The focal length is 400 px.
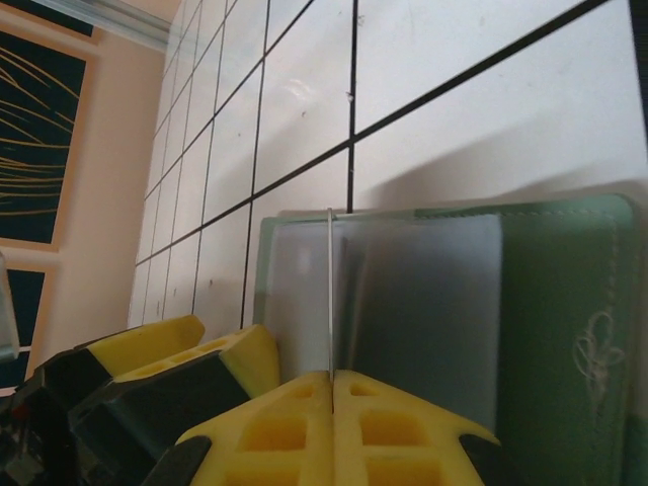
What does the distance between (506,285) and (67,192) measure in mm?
678

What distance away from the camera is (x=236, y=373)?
141 millimetres

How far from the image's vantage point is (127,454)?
12.0 cm

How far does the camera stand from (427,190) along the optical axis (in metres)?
0.127

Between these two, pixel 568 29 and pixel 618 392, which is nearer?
pixel 618 392

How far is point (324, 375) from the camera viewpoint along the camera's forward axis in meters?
0.087

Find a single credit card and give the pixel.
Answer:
(331, 294)

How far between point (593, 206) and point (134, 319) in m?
0.545

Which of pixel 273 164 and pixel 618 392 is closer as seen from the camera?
pixel 618 392

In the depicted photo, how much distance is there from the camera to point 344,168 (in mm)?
168

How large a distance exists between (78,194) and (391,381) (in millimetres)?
646

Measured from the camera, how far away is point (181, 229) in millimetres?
385

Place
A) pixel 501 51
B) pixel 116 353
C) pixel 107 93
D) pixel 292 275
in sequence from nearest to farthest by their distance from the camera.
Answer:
pixel 501 51 → pixel 292 275 → pixel 116 353 → pixel 107 93

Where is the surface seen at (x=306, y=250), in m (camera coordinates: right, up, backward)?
(-0.007, -0.001, -0.170)

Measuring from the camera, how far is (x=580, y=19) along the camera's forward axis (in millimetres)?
94

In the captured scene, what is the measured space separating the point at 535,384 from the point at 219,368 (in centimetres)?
9.7

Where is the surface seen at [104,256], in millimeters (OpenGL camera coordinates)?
(-340, -15, -618)

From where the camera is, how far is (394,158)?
0.470 ft
